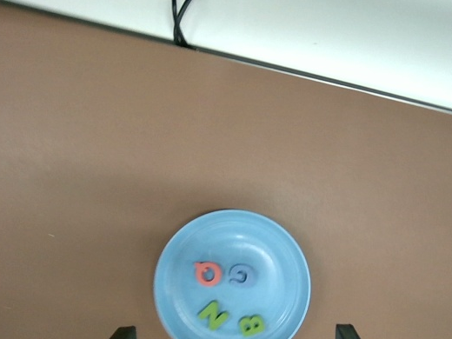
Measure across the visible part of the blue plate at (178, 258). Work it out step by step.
Physical size ≈ 20.0 cm
Edge pixels: (154, 287), (310, 287)
Size in pixels = 310 − 154 = 156 px
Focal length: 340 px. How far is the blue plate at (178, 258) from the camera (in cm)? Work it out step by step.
Distance from the camera = focal length × physical size ÷ size in pixels = 340 × 20.0 ÷ 156 = 43.6 cm
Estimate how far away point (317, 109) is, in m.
0.453
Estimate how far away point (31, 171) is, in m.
0.447
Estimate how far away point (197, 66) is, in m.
0.450
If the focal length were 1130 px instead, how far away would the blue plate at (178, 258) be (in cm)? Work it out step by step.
Distance from the camera = focal length × physical size ÷ size in pixels = 1130 × 20.0 ÷ 156 = 144.9 cm
